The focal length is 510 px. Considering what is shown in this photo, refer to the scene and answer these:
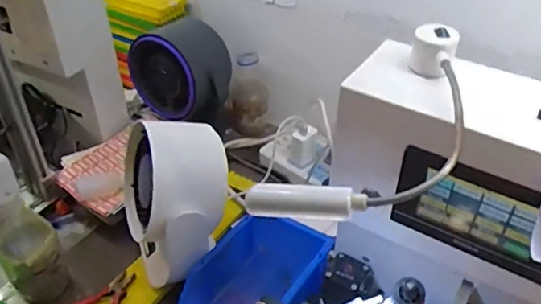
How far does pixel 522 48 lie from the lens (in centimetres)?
65.2

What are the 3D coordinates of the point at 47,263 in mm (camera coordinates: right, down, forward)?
(-281, 141, 648)

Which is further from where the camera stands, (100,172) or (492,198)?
(100,172)

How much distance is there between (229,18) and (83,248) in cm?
45.1

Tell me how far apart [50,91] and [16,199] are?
29.4 cm

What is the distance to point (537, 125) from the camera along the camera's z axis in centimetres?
38.8

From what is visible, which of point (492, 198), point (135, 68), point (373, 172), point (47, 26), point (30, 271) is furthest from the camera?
point (135, 68)

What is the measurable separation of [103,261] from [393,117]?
0.516 meters

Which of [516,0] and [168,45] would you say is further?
[168,45]

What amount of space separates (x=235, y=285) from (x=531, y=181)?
0.440 meters

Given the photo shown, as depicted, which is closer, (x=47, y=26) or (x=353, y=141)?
(x=353, y=141)

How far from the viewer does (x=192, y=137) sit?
0.654 m

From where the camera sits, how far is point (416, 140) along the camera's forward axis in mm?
422

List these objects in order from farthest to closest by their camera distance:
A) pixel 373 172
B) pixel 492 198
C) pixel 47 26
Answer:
pixel 47 26
pixel 373 172
pixel 492 198

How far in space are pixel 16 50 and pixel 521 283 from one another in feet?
2.553

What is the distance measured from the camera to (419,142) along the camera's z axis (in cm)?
42.2

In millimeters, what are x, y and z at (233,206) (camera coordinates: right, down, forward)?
(-58, 84, 790)

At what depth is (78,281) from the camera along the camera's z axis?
0.727 metres

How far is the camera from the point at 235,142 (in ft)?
3.087

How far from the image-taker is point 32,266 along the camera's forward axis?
635 millimetres

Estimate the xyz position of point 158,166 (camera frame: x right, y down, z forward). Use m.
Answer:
(-0.135, 0.017, 0.614)

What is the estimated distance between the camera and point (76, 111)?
88.1cm

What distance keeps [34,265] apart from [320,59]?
565 mm
